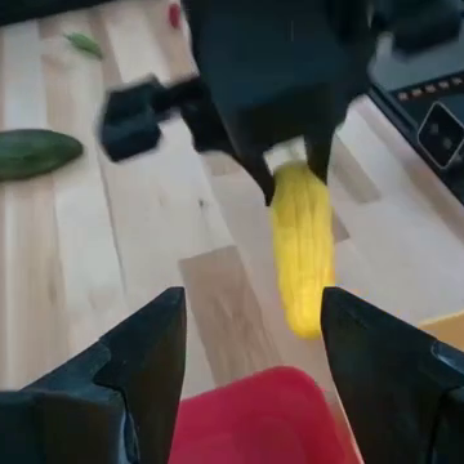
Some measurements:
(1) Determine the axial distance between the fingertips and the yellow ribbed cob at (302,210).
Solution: Approx. 136 millimeters.
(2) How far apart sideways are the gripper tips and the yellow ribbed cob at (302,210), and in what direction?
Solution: About 39 millimeters right, I think.
